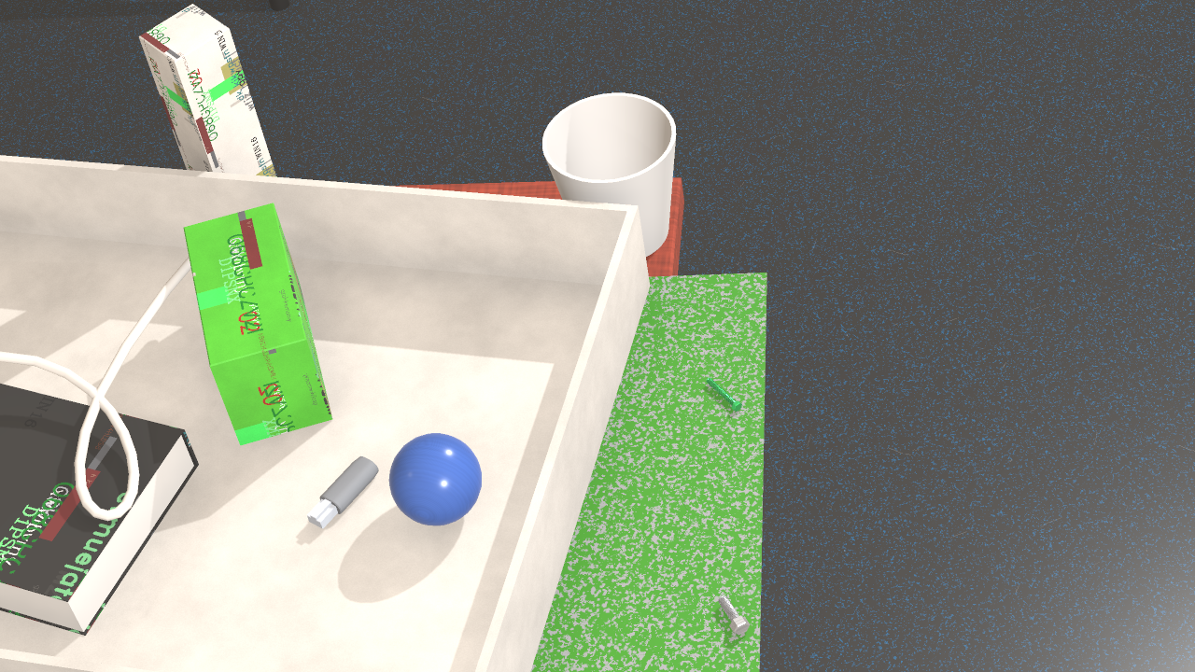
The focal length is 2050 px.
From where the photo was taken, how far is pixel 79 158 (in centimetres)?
270.3

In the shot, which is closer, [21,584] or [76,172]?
[21,584]

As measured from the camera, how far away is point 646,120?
4.600 ft

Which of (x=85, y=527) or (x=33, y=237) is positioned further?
(x=33, y=237)

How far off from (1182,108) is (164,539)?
162.2 cm

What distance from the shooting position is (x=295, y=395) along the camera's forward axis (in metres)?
1.313

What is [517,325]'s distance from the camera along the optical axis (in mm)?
1376

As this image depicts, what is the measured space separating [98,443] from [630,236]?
0.364 metres

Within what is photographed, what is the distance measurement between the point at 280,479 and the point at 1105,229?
135.4cm

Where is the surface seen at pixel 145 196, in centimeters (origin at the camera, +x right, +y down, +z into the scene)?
(-31.8, -9.8, 143.9)

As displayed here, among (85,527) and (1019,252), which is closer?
(85,527)

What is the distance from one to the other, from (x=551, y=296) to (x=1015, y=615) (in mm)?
841

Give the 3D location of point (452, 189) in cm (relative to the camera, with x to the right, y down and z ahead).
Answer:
(-10.5, -10.7, 148.7)

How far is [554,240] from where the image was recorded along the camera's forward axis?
1.371 m

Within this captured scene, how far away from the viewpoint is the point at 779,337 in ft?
7.646

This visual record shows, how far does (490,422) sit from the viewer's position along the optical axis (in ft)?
4.331

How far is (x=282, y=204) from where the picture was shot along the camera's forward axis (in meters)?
1.411
